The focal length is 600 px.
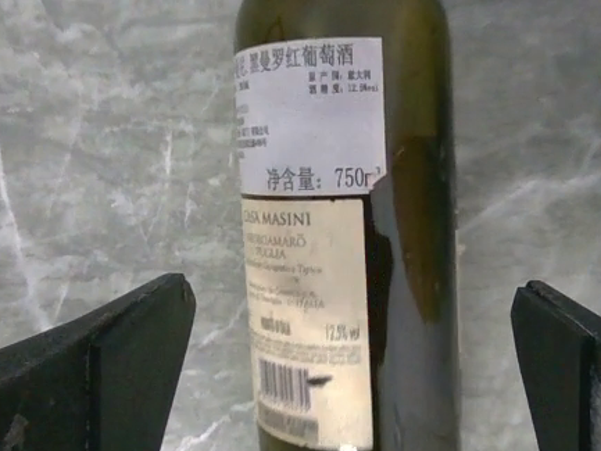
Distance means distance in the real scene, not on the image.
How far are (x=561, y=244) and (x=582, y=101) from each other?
0.063 meters

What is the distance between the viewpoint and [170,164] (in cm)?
25.0

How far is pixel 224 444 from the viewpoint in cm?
26.3

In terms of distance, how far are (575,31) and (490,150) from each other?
63 mm

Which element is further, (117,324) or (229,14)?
(229,14)

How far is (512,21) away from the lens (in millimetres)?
243

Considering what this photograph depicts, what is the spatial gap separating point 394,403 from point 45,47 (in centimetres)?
18.8

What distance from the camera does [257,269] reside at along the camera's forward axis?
7.54 inches

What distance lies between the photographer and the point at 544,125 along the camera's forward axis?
248 mm

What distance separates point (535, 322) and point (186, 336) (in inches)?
3.33

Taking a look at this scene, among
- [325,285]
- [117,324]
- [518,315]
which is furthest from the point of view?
[325,285]

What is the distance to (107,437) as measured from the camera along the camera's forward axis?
0.356 feet

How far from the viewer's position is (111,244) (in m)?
0.254

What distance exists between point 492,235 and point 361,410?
108 millimetres

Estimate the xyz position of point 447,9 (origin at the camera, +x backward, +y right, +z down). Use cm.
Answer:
(-24.3, 6.1, -9.0)

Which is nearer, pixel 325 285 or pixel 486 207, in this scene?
pixel 325 285

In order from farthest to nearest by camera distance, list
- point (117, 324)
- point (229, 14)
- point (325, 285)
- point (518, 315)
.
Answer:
point (229, 14), point (325, 285), point (518, 315), point (117, 324)

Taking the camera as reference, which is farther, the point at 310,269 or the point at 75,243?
the point at 75,243

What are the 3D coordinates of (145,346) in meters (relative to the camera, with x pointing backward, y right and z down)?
(-0.125, -0.030, 0.024)

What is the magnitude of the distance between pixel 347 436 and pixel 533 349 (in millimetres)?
78

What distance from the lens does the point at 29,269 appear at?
0.255 meters

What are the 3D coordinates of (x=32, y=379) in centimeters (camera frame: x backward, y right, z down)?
(-8.9, -3.7, 2.1)

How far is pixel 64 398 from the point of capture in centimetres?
9.5
